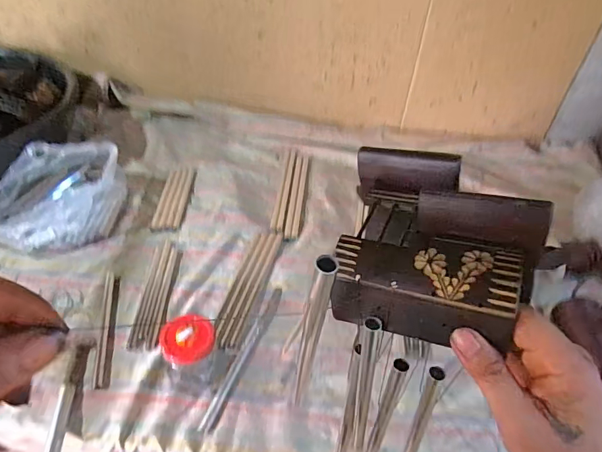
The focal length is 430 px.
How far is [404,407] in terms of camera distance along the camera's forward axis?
54.3 cm

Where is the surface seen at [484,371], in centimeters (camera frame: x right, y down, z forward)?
(11.4, 9.0, 26.8)

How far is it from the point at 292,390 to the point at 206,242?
11.86 inches

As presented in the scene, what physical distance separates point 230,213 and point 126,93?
41.6 cm

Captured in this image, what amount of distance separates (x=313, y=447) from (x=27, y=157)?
63.3 cm

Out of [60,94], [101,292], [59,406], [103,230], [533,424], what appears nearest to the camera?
[533,424]

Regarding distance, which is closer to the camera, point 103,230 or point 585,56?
point 103,230

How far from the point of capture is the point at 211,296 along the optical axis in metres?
0.674

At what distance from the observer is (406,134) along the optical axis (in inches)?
38.92

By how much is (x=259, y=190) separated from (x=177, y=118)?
0.972 feet

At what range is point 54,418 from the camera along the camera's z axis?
0.512 metres

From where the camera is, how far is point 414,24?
84.8 centimetres

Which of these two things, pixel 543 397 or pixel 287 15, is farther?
pixel 287 15

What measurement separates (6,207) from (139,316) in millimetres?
322

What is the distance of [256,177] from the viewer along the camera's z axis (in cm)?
88.5

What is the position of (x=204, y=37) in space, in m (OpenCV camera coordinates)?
(-0.208, -0.405, 0.932)

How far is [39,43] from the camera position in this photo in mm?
998

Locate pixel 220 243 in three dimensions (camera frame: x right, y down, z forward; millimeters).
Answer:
(-139, 30, 750)

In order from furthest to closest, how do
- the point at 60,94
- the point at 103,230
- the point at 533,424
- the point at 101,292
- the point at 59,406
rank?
1. the point at 60,94
2. the point at 103,230
3. the point at 101,292
4. the point at 59,406
5. the point at 533,424

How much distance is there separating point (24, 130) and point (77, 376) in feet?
1.594

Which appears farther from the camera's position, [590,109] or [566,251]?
[590,109]

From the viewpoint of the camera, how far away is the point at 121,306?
65.1 centimetres

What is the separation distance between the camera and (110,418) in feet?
1.743
